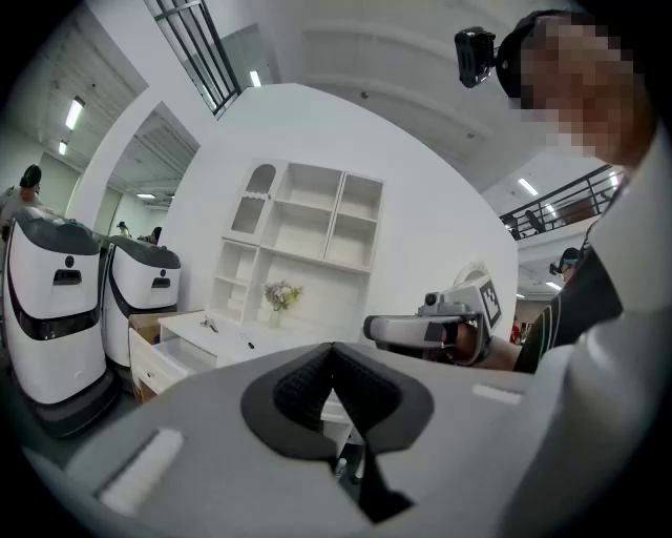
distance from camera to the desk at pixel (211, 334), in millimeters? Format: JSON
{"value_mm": 622}

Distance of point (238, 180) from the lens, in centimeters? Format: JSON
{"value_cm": 127.7}

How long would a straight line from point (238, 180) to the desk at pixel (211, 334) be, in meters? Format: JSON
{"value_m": 1.368}

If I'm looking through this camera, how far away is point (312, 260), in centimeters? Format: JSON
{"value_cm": 97.9}

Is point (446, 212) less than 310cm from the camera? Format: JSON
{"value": true}

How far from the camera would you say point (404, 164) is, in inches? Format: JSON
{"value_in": 53.1}

